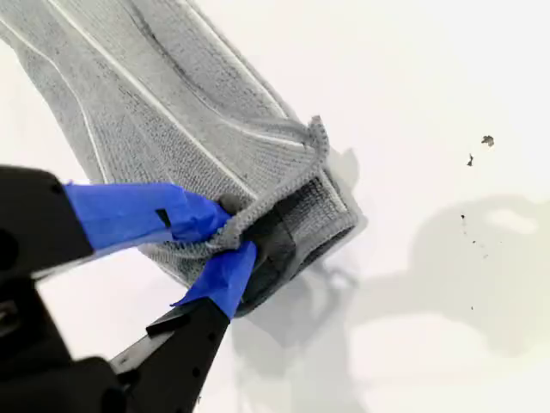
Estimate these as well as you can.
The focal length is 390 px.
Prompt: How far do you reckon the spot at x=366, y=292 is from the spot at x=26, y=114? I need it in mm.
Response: 266 mm.

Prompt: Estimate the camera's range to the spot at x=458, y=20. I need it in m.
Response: 0.143 m.

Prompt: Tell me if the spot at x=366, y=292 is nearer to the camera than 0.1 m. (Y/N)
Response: N.

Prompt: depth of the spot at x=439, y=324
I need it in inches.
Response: 6.4 in.

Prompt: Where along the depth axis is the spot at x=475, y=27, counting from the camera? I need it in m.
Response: 0.140 m.

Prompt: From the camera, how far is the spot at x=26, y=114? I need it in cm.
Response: 28.0 cm.

